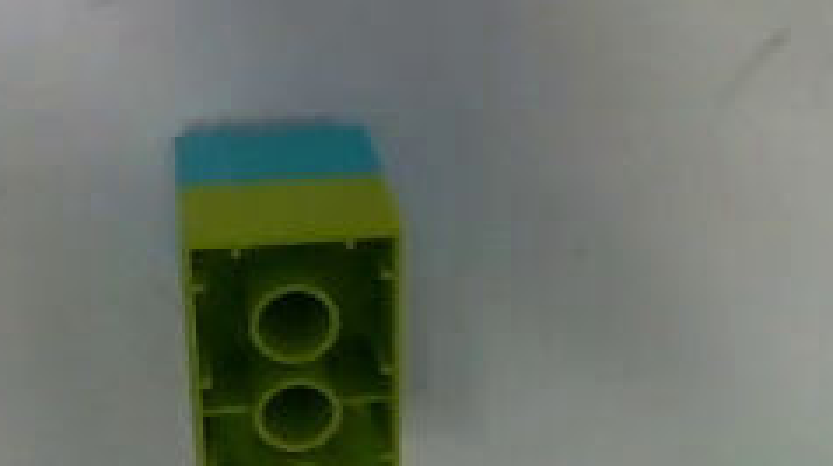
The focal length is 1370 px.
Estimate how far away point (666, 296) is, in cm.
25.9
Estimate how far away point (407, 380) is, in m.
0.259
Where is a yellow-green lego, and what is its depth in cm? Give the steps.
Location: (285, 254)
Edges: (190, 360), (399, 350)
Apparent size = √((399 - 190)² + (360 - 350)²) = 209 px
True size ≈ 3.1 cm
Distance = focal length × true size / apparent size = 1370 × 3.1 / 209 = 20.3 cm
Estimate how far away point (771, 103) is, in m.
0.241
